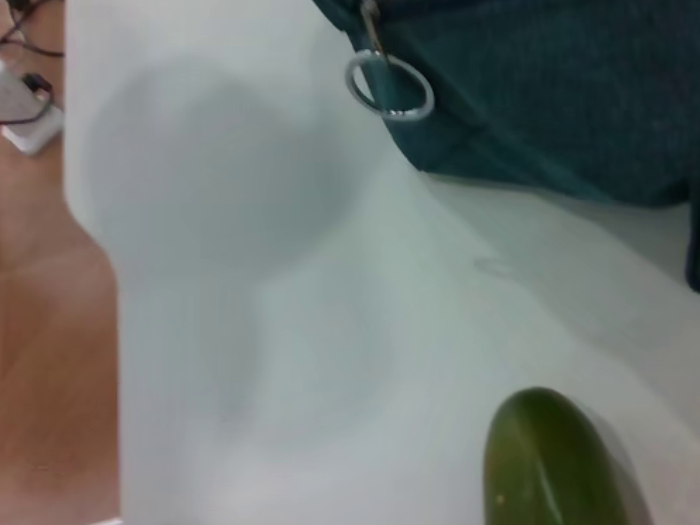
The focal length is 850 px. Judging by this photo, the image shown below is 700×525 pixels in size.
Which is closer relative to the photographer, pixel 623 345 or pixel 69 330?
pixel 623 345

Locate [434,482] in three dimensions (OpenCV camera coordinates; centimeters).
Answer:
(2.9, 7.6, 29.1)

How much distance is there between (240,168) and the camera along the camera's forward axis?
375 millimetres

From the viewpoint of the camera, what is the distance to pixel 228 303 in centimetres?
34.7

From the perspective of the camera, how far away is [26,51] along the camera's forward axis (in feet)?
6.60

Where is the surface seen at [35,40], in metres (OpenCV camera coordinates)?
(-0.714, -0.508, 2.015)

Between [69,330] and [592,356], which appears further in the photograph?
[69,330]

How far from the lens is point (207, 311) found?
34.9 centimetres

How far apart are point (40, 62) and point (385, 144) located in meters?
1.82

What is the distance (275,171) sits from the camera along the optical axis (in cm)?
36.8

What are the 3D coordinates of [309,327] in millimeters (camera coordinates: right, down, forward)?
(-16, 25, 330)

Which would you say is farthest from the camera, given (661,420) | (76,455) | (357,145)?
(76,455)

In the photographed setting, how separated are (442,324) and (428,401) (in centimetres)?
2.9

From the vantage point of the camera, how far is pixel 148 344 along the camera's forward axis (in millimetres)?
353

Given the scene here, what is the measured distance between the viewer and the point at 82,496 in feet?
4.89

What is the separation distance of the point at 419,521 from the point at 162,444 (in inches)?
4.21

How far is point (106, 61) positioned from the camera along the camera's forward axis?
0.43 meters

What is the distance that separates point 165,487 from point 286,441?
5.1cm

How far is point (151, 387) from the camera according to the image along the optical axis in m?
0.34

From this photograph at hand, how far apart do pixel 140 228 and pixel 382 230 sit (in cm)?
11.2

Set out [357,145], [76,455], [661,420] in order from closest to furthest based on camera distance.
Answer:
[661,420]
[357,145]
[76,455]

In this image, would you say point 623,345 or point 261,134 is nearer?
point 623,345

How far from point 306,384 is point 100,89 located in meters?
0.20
